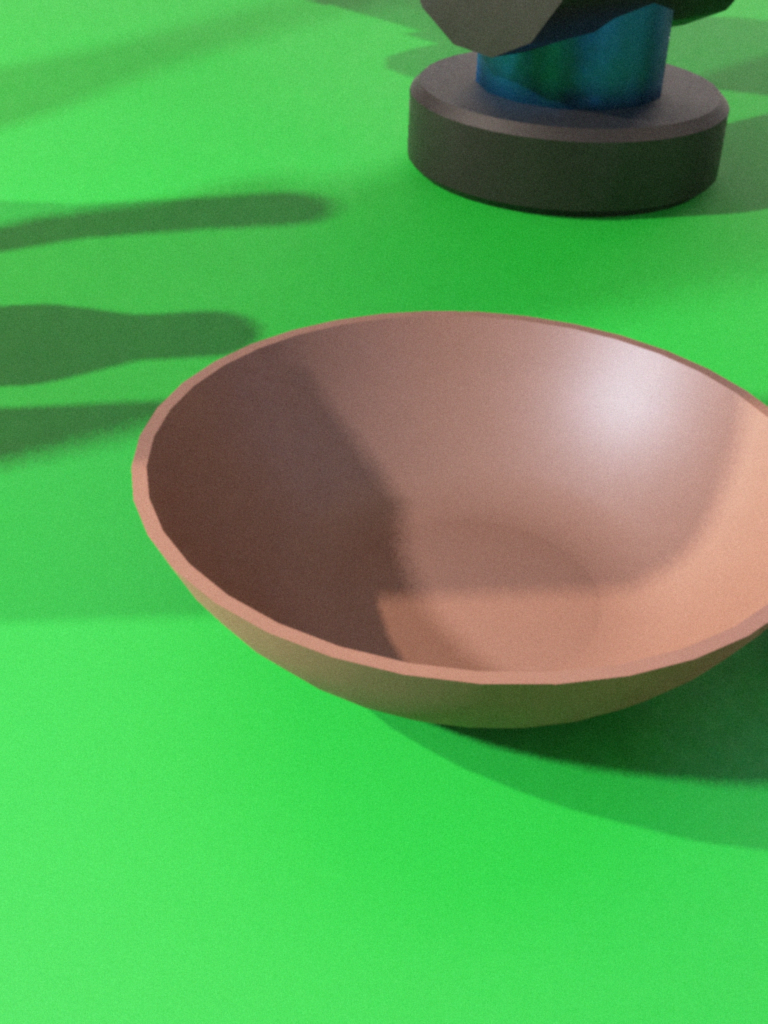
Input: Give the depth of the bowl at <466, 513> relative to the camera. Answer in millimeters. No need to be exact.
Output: Approximately 305 millimetres.
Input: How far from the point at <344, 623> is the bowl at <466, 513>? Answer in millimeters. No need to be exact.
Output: Approximately 52 millimetres.
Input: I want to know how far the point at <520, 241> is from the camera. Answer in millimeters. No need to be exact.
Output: Approximately 468 millimetres.
